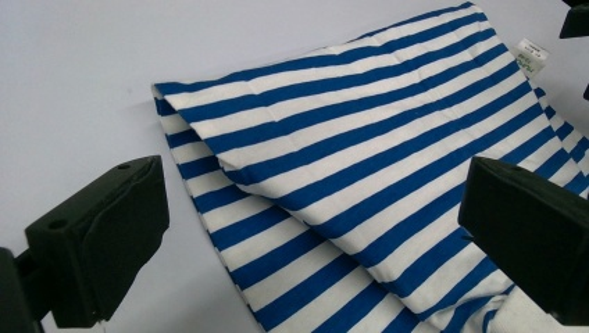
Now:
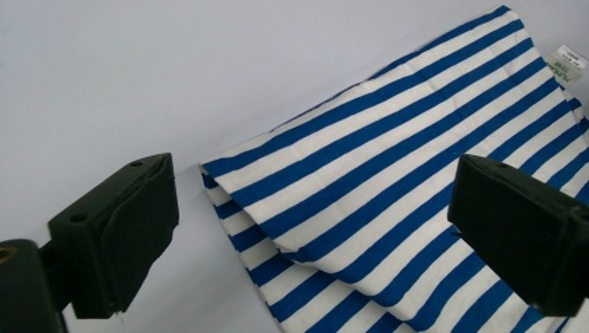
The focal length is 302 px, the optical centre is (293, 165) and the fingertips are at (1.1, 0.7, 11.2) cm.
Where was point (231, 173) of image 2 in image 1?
[183, 94]
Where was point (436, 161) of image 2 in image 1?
[399, 118]
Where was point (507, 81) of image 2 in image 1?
[471, 61]
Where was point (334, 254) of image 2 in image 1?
[279, 178]
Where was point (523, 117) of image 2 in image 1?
[486, 93]
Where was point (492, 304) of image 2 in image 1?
[450, 249]
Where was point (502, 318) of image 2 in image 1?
[459, 262]
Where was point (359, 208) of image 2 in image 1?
[312, 144]
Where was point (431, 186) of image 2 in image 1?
[391, 138]
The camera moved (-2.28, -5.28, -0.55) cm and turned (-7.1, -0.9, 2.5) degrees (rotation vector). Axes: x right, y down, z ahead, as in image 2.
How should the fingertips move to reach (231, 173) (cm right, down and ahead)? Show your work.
In image 1: (183, 94)
Lens distortion: small
Without the rotation = (183, 94) rotated by (7.1, 0.9, -2.5) degrees = (180, 59)
Shift in y = 59 - 173 = -114 px
Pixels from centre = 59 - 165 = -106 px
Depth = (focal length * move down - pixels from centre * move ahead) / shift = (302 * (-5.28) - (-106) * (-0.55)) / (-114) = (-1594.56 - 58.3) / (-114) = -1652.86 / (-114) = 14.5 cm
Right of the camera = (x - centre x) * depth / focal length = (231 - 293) * 14.5 / 302 = -3.0 cm
Down from the camera = (y - centre y) * depth / focal length = (173 - 165) * 14.5 / 302 = 0.4 cm
From the fingertips = (right, down, depth) - fingertips = (-3.0, 0.4, 14.5) - (1.1, 0.7, 11.2) = (-4.1, -0.3, 3.3) cm
Between the fingers? no
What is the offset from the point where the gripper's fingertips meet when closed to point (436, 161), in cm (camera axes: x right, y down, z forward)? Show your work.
In image 1: (399, 118)
Lens distortion: small
Without the rotation = (399, 118) rotated by (7.1, 0.9, -2.5) degrees = (404, 73)
Shift in y = 73 - 161 = -88 px
Pixels from centre = 73 - 165 = -92 px
Depth = (focal length * move down - pixels from centre * move ahead) / shift = (302 * (-5.28) - (-92) * (-0.55)) / (-88) = (-1594.56 - 50.6) / (-88) = -1645.16 / (-88) = 18.7 cm
Right of the camera = (x - centre x) * depth / focal length = (436 - 293) * 18.7 / 302 = 8.9 cm
Down from the camera = (y - centre y) * depth / focal length = (161 - 165) * 18.7 / 302 = -0.2 cm
From the fingertips = (right, down, depth) - fingertips = (8.9, -0.2, 18.7) - (1.1, 0.7, 11.2) = (7.8, -0.9, 7.5) cm
Between the fingers? no
